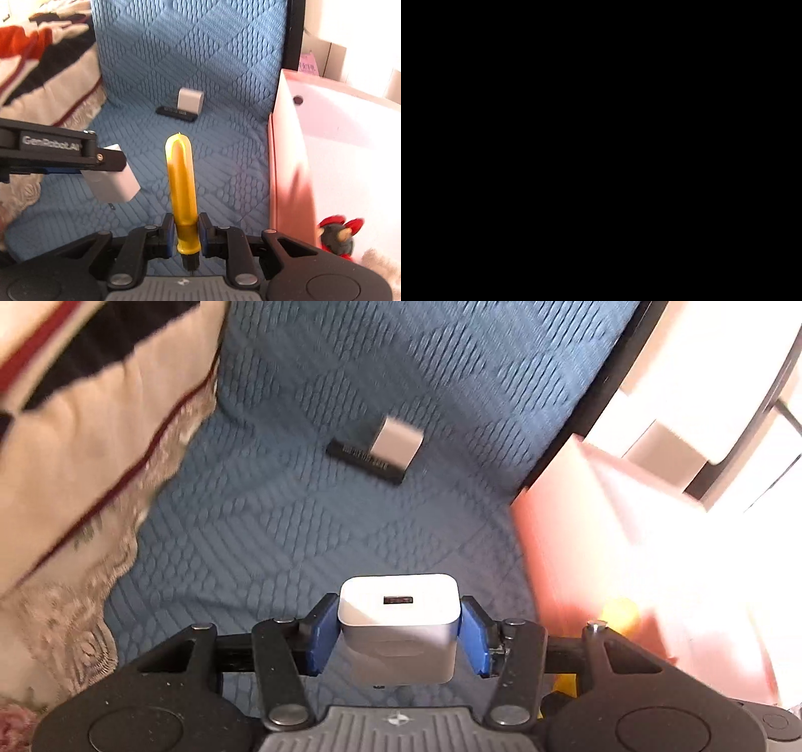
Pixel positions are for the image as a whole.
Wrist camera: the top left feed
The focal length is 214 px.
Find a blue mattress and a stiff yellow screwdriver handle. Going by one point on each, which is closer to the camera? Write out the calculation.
Blue mattress: at (189, 46), depth: about 32.1 cm
Stiff yellow screwdriver handle: at (181, 184), depth: about 11.5 cm
Depths: 11.5 < 32.1
Answer: stiff yellow screwdriver handle
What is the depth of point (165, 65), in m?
0.36
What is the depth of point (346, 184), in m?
0.26
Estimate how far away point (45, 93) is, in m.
0.28
